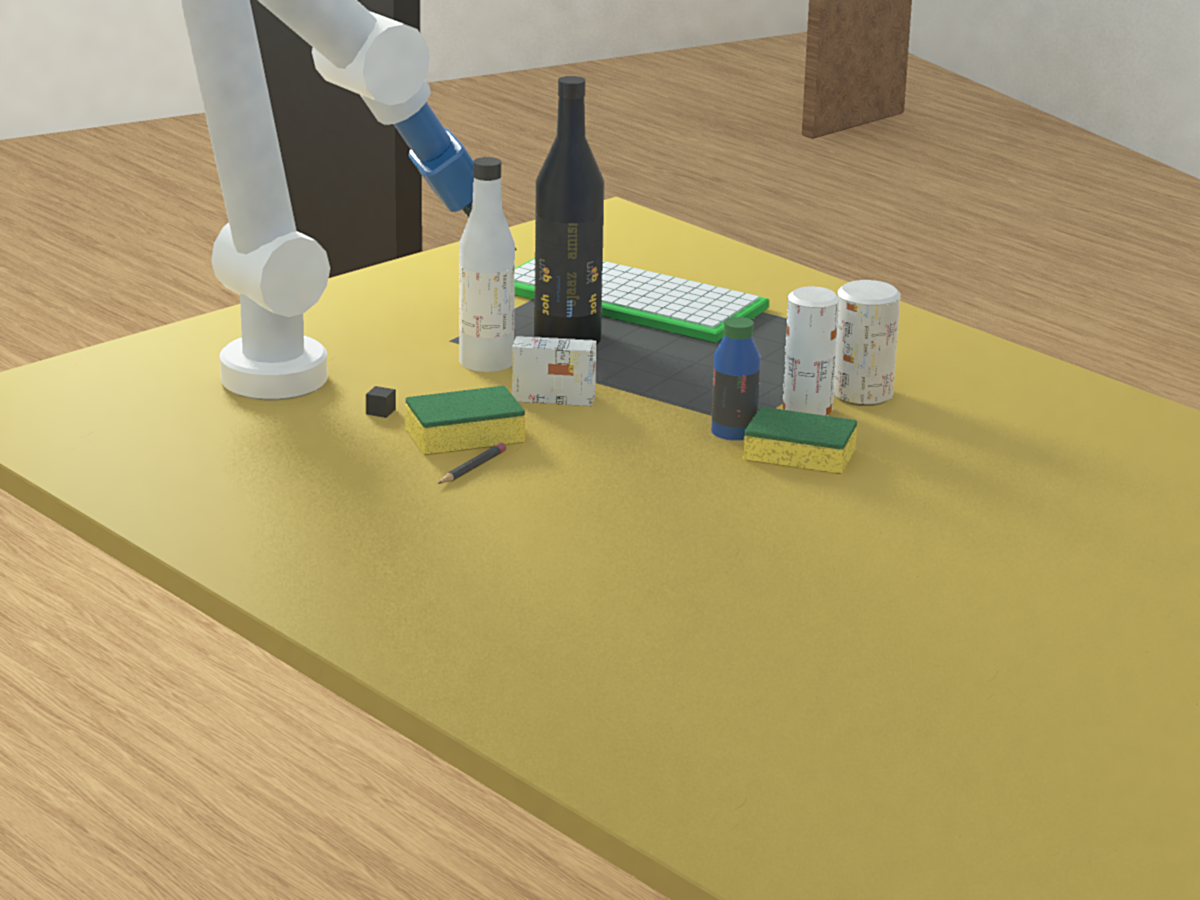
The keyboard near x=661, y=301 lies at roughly 3.03 metres from the camera.
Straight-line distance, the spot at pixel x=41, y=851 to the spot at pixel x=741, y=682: 1.43 metres.
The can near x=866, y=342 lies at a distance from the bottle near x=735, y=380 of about 0.17 metres.
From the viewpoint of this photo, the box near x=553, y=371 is 2.78 metres away.
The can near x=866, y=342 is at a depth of 2.77 metres.
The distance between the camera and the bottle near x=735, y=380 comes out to 2.69 metres.
